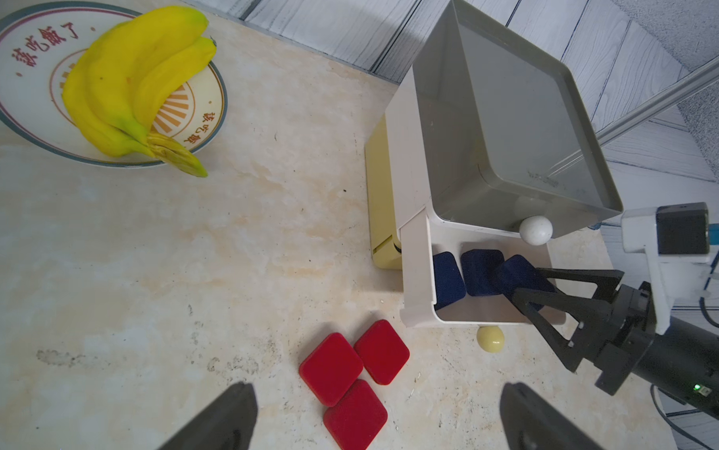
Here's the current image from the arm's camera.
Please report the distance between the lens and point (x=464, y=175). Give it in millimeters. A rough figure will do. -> About 224 mm.
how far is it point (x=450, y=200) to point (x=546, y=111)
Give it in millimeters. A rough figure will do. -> About 160 mm.
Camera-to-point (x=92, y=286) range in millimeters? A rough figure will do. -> About 250 mm.
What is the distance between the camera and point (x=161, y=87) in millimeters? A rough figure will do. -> About 310 mm.
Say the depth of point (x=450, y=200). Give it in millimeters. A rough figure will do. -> About 241 mm.
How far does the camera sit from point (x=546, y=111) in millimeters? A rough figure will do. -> About 288 mm.
